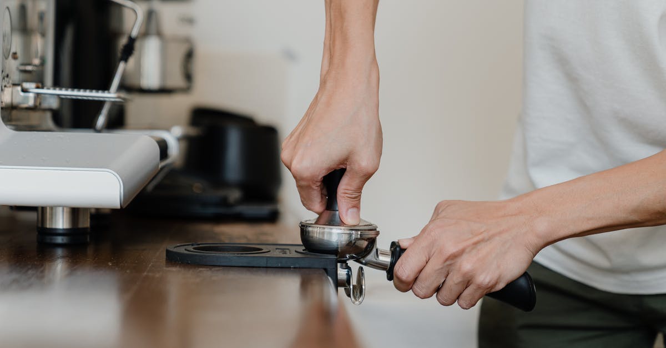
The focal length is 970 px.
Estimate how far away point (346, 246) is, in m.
0.856
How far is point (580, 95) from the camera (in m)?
1.162
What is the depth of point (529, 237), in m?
0.939
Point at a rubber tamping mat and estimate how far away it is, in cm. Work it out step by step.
Position in the image: (253, 256)
Opposite edges: (166, 251), (337, 261)
Span in the image = sqrt((337 - 166)**2 + (261 - 251)**2) = 171 px
Real span ~ 15.0 cm
Depth = focal length * real span / span in the image = 970 * 15.0 / 171 = 85.1 cm
